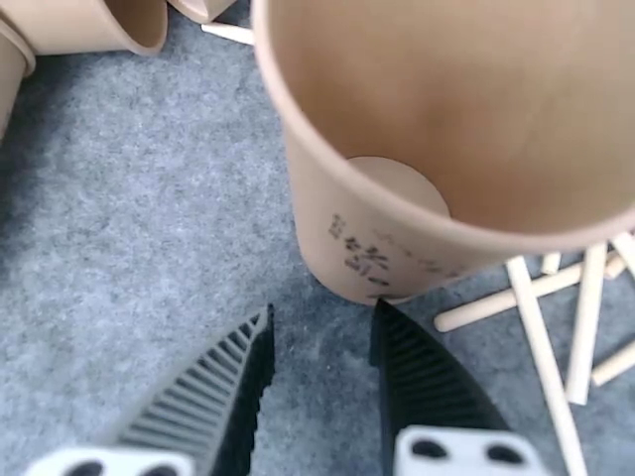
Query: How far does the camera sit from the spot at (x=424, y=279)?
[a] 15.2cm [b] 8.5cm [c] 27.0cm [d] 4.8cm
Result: [b]
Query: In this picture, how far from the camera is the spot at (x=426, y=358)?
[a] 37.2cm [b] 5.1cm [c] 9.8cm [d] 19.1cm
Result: [c]
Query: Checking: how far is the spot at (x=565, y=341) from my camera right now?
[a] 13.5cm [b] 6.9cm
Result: [a]
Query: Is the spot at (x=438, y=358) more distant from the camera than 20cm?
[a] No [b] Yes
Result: [a]
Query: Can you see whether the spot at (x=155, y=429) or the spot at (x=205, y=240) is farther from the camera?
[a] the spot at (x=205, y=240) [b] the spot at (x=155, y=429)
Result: [a]
